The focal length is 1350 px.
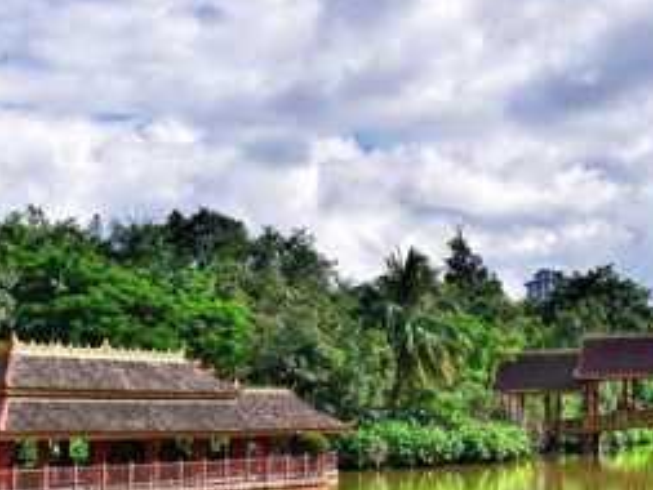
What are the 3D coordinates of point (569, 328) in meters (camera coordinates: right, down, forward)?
(9.57, 3.32, 52.60)

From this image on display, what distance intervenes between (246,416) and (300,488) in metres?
1.90

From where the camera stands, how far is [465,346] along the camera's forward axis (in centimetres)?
3776

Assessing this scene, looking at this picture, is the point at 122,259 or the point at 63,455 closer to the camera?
the point at 63,455

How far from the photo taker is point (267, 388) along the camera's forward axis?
102 feet

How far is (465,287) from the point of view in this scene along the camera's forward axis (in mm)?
58066

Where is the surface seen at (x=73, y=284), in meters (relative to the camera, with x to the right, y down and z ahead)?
(-6.40, 1.04, 35.29)

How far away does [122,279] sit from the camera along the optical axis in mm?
35317

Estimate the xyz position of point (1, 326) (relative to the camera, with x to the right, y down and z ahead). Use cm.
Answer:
(-779, 198, 3352)

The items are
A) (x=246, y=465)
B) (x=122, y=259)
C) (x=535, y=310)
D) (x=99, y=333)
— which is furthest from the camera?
(x=535, y=310)

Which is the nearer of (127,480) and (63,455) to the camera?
(127,480)

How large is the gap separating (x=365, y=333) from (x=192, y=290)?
508cm

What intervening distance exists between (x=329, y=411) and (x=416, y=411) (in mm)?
3497

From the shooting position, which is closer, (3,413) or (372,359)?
(3,413)

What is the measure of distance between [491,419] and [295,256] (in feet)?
52.1

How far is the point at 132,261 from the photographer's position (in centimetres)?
4220

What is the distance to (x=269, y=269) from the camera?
50546mm

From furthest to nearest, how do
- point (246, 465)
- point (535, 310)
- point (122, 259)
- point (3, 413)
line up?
1. point (535, 310)
2. point (122, 259)
3. point (246, 465)
4. point (3, 413)

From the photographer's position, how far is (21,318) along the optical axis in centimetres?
3438

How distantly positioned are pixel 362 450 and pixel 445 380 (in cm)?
457

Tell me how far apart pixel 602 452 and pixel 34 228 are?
59.7 feet

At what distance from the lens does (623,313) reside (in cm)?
5794

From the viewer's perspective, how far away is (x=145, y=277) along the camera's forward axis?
37168mm
